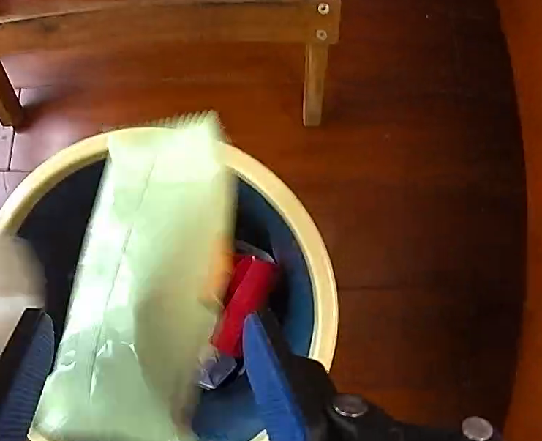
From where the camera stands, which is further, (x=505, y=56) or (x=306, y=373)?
(x=505, y=56)

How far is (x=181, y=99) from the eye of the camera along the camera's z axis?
51.4 centimetres

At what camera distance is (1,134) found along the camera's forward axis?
507 mm

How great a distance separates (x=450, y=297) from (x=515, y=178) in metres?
0.17

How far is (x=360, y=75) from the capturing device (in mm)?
524

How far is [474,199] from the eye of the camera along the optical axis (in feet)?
1.68

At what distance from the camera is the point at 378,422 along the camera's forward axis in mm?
76

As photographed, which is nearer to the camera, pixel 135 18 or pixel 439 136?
pixel 135 18

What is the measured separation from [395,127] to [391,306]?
0.673 ft

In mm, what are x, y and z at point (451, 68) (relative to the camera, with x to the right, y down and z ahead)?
(245, -187, 528)

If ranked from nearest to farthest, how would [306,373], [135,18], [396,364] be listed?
[306,373] < [135,18] < [396,364]

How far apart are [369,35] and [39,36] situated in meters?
0.39

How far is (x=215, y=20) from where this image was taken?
0.35 metres

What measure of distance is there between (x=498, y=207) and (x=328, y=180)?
0.23 m

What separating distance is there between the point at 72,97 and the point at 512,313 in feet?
2.05

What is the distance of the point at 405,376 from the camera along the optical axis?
19.56 inches

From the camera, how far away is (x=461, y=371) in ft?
1.64

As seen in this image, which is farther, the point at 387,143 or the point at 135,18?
the point at 387,143

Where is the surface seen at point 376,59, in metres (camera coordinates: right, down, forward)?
(0.140, -0.194, 0.527)

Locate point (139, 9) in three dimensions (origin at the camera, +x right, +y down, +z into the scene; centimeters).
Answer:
(-10.6, -18.3, 34.4)

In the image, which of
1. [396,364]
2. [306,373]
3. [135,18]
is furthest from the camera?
[396,364]

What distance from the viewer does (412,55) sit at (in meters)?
0.53

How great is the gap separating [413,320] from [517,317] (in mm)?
154
